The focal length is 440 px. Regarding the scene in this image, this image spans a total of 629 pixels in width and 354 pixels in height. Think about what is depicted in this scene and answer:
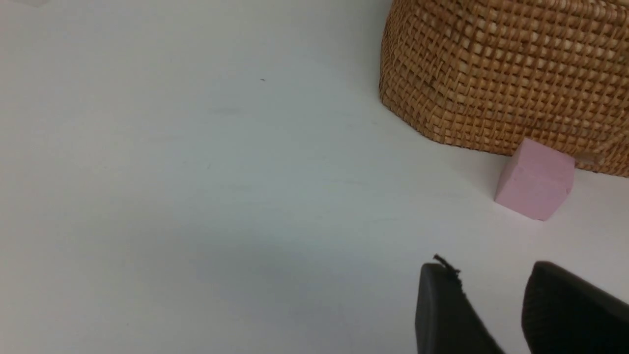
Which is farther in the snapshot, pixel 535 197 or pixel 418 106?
pixel 418 106

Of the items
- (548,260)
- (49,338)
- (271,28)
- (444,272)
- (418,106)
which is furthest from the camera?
(271,28)

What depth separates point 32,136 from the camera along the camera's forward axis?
0.271m

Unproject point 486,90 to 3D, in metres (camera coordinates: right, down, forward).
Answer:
(0.114, -0.061, 0.298)

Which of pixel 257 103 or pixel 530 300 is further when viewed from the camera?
pixel 257 103

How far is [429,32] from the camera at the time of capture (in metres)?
0.296

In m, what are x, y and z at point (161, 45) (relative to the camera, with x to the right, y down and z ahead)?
(-0.126, -0.111, 0.362)

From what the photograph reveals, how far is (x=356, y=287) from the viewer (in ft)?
0.772

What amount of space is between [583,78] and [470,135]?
7.8 cm

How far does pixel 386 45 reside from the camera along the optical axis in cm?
36.8

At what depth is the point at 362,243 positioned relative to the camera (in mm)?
257

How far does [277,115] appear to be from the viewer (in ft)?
1.064

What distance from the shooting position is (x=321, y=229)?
0.847 feet

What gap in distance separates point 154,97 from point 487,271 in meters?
0.249

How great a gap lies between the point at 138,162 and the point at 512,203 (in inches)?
9.42

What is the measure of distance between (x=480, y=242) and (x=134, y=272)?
7.78 inches

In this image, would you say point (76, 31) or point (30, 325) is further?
point (76, 31)

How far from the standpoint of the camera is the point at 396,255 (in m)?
0.255

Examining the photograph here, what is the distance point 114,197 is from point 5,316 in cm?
7.8

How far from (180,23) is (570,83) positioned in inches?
12.23

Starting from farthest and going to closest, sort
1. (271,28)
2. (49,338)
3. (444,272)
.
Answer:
(271,28) → (49,338) → (444,272)

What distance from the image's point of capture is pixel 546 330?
0.350 feet

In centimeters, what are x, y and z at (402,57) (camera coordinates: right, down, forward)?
(6.2, -9.1, 32.2)
